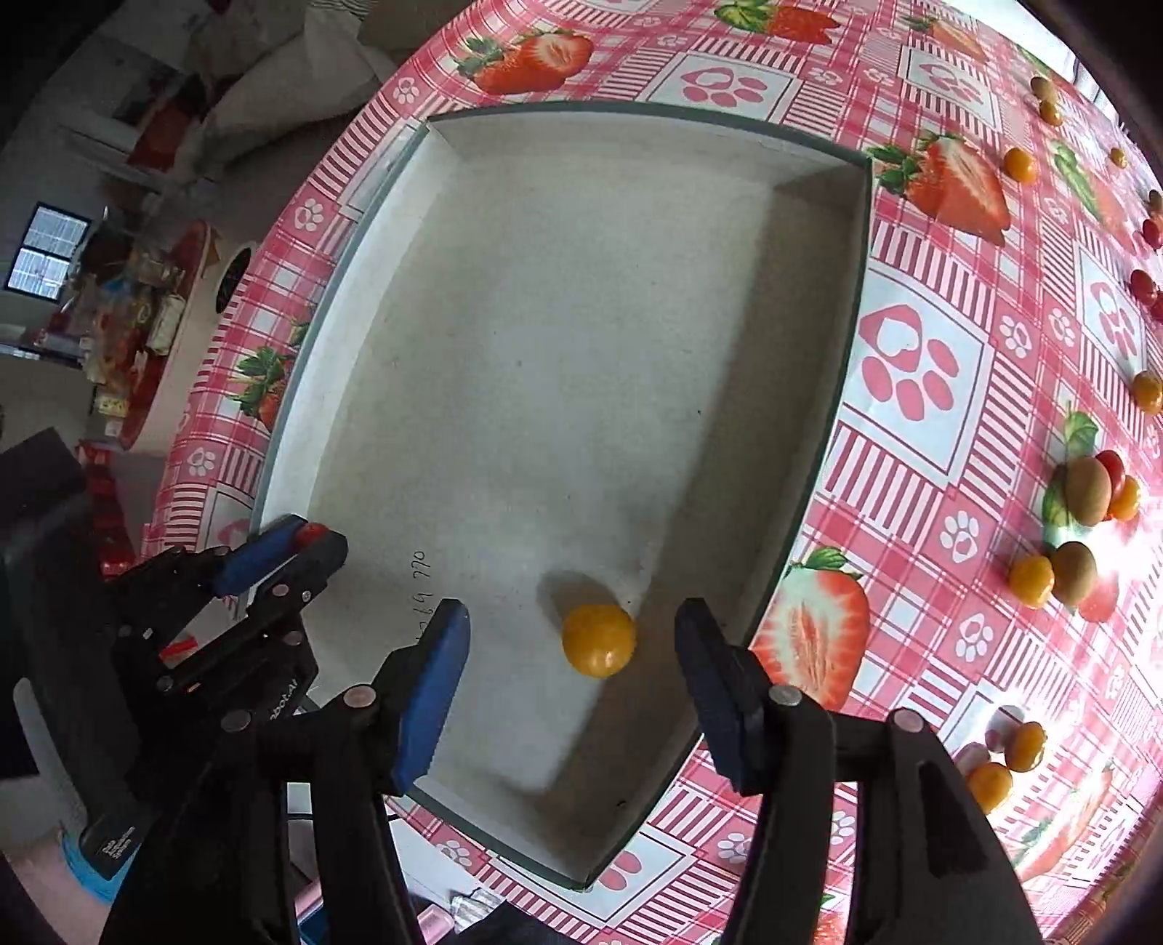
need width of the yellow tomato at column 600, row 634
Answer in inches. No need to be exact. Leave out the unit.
1
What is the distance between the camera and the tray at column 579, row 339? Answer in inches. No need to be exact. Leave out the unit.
6
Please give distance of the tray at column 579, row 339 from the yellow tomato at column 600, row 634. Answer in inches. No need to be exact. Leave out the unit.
4
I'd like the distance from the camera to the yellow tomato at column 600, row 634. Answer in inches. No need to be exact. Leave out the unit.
6
